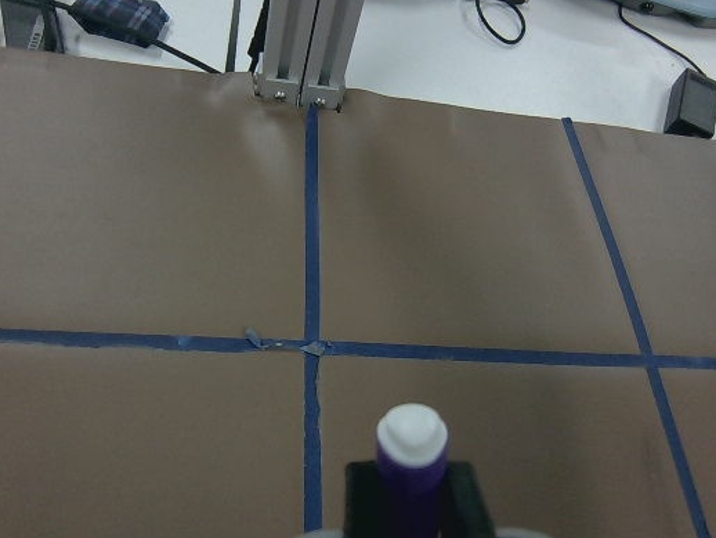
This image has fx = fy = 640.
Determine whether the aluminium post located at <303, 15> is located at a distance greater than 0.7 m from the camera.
no
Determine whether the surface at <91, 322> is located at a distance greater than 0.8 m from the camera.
no
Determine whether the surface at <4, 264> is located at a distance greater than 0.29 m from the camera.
yes
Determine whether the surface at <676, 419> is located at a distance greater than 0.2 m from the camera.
yes
